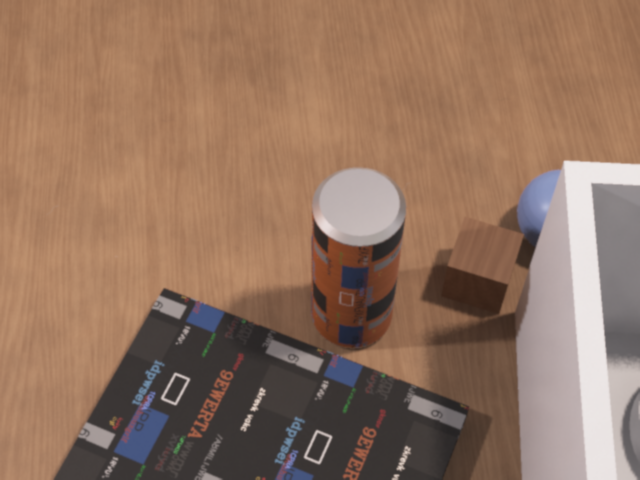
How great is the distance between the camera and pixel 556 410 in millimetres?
596

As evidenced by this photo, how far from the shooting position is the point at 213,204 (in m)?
0.797

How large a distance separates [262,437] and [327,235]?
14.0 cm

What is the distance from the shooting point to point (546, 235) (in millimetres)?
652

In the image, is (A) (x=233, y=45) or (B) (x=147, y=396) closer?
(B) (x=147, y=396)

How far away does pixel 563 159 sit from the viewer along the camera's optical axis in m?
0.821

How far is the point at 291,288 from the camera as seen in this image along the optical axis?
2.501 feet

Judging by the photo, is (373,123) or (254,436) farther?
(373,123)

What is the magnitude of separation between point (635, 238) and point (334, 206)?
0.172m

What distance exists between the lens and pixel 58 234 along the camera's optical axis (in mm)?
783

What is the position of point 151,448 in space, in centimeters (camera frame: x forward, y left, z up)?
(68.4, 10.1, -12.5)

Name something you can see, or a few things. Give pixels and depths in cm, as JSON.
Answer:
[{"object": "can", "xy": [355, 255], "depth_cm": 63.6}]

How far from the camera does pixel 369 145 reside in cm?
82.6

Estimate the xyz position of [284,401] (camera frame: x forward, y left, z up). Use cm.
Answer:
(70.1, 2.2, -9.9)

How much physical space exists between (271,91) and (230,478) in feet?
1.010

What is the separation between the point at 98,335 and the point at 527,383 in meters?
0.276

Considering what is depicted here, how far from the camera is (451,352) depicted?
2.422 feet

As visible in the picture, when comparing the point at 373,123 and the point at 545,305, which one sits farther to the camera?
the point at 373,123
